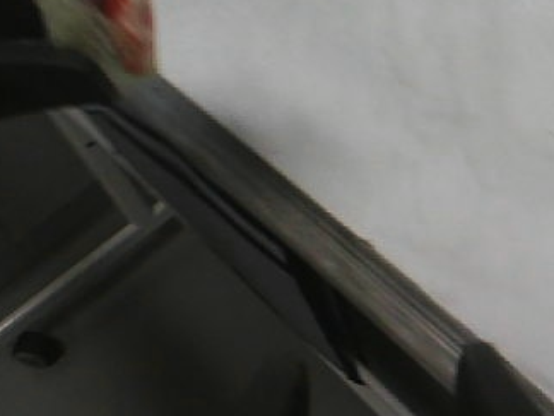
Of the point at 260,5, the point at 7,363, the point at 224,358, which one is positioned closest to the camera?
the point at 260,5

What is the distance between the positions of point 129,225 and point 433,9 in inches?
50.66

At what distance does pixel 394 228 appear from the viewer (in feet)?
0.911

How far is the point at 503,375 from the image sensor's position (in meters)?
0.098

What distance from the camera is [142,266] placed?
1487 mm

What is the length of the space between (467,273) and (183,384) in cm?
113.7

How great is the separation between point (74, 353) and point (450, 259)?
1259 mm

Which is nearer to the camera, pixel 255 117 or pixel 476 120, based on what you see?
pixel 476 120

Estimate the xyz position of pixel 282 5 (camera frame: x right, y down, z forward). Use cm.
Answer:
(0.2, -7.4, 30.8)

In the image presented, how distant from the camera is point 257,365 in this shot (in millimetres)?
1322

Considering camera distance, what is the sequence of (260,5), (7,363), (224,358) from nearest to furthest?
(260,5) < (224,358) < (7,363)

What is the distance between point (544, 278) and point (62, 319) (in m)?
1.334

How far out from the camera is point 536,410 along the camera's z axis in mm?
90

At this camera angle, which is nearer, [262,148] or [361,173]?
[361,173]

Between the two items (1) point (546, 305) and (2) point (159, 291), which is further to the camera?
(2) point (159, 291)

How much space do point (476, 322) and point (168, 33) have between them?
185mm

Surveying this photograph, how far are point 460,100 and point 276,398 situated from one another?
0.176m

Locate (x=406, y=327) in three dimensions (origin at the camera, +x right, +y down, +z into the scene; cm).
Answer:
(4.2, 3.9, 26.9)

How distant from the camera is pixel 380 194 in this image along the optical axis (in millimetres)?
281

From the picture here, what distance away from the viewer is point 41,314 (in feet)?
4.816

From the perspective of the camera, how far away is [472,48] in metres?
0.250

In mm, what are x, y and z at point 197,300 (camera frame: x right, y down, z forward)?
(-129, 152, 1418)

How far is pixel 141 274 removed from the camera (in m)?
1.480
